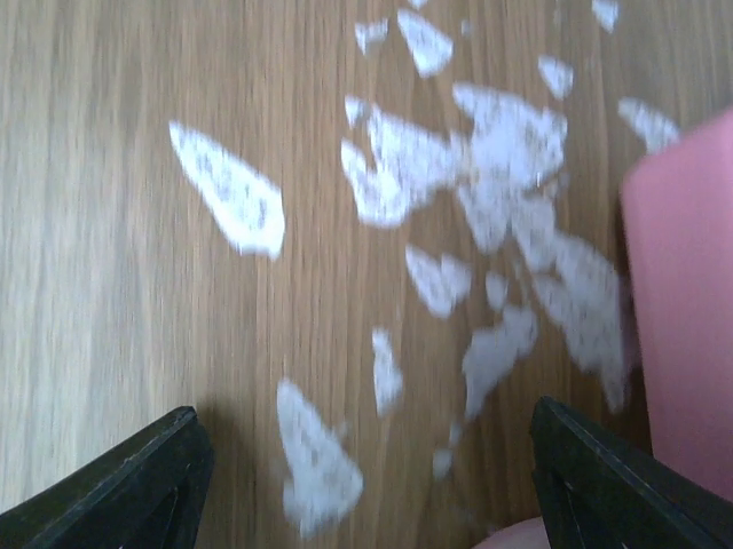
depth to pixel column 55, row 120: 10 centimeters
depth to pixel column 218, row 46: 11 centimeters
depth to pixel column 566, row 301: 12 centimeters
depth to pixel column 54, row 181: 10 centimeters
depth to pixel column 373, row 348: 11 centimeters
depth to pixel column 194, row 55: 11 centimeters
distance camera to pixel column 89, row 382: 10 centimeters
